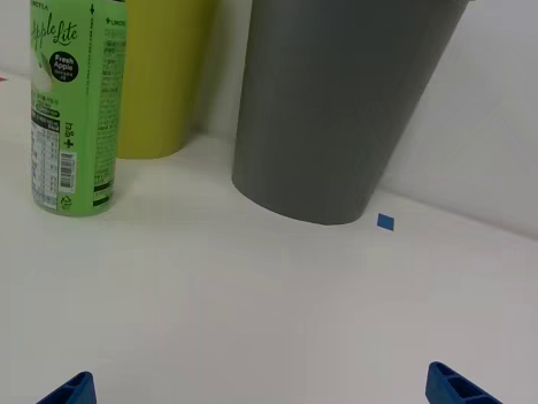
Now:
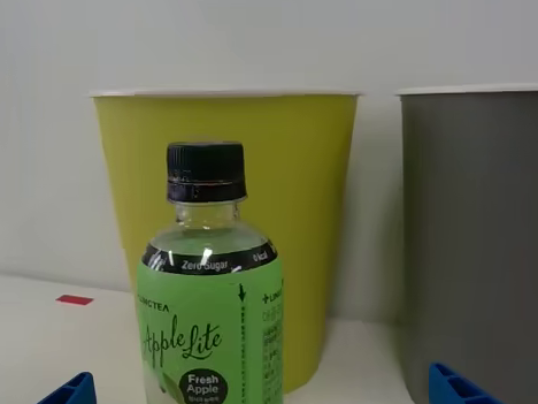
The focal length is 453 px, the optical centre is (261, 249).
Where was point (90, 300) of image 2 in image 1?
[4, 80]
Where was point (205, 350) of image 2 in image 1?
[66, 39]
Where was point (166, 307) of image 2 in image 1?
[46, 7]
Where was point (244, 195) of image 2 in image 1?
out of view
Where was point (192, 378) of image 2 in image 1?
[57, 57]
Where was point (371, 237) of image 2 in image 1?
[240, 72]
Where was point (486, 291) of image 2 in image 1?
[275, 92]
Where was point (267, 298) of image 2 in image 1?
[109, 21]
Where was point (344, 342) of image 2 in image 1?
[202, 147]
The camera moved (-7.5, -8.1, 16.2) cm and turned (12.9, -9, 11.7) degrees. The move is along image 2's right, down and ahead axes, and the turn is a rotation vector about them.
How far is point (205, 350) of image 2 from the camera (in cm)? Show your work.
Match in image 1: (66, 39)
Lens distortion: small
Without the rotation = (66, 39) rotated by (-12.9, 9, -11.7) degrees = (131, 191)
Parallax in y = 191 - 350 = -159 px
Pixels from centre = 191 - 249 = -58 px
Depth = (focal length * move down - pixels from centre * move ahead) / parallax = (453 * (-8.1) - (-58) * 16.2) / (-159) = (-3669.3 - (-939.6)) / (-159) = -2729.7 / (-159) = 17.2 cm
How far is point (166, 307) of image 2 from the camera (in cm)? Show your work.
Match in image 1: (46, 7)
Lens distortion: small
Without the rotation = (46, 7) rotated by (-12.9, 9, -11.7) degrees = (112, 170)
Parallax in y = 170 - 307 = -137 px
Pixels from centre = 170 - 249 = -79 px
Depth = (focal length * move down - pixels from centre * move ahead) / parallax = (453 * (-8.1) - (-79) * 16.2) / (-137) = (-3669.3 - (-1279.8)) / (-137) = -2389.5 / (-137) = 17.4 cm
